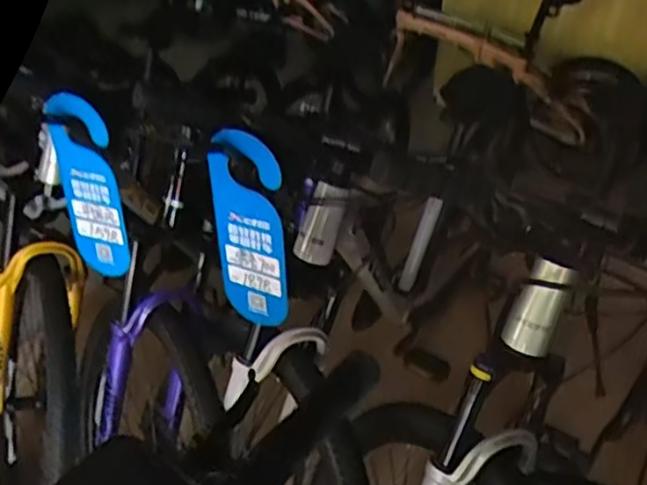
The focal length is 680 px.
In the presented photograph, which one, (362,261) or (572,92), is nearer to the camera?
(362,261)

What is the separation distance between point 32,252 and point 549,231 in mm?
923

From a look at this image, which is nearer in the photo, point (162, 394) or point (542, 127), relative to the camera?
point (162, 394)

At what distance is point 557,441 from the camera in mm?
1347

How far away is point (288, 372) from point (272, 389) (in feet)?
0.329

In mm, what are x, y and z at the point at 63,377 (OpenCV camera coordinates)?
(-421, 219, 1094)

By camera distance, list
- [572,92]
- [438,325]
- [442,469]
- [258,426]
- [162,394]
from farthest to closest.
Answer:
[572,92], [438,325], [162,394], [258,426], [442,469]

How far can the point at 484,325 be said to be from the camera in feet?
5.364

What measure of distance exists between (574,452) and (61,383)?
97.9 centimetres

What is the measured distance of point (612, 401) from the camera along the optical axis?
5.277 feet

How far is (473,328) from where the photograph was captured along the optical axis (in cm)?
162.9

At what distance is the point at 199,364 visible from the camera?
1058 mm

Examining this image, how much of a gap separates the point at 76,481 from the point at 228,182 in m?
0.466

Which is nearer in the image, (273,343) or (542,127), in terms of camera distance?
(273,343)

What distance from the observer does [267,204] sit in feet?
2.482

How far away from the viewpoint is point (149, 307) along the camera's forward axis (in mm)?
1107

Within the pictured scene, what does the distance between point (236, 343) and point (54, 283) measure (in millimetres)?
358

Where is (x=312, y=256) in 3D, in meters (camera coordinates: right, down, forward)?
(-0.016, 0.020, 0.993)

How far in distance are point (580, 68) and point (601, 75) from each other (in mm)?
94

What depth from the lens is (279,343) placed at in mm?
1015

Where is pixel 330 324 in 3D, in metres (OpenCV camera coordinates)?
(0.011, 0.135, 1.106)

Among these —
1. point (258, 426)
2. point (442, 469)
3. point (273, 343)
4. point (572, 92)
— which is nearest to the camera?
point (442, 469)

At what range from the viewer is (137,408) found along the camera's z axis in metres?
1.311
